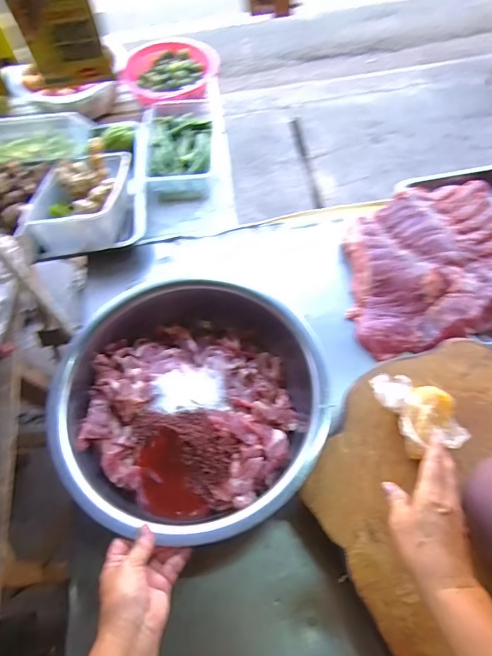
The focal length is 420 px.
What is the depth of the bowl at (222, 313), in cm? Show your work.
Opposite edges: (47, 412), (331, 412)
Actual size ≈ 41.9 cm
Size in the image = 331 - 47 = 284 px
Depth = focal length * actual size / size in the image = 420 * 41.9 / 284 = 62.0 cm
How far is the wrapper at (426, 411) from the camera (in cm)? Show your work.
Opposite edges: (374, 377), (421, 459)
Actual size ≈ 12.5 cm
Size in the image = sqrt((421 - 374)^2 + (459 - 377)^2) = 95 px
Depth = focal length * actual size / size in the image = 420 * 12.5 / 95 = 55.3 cm
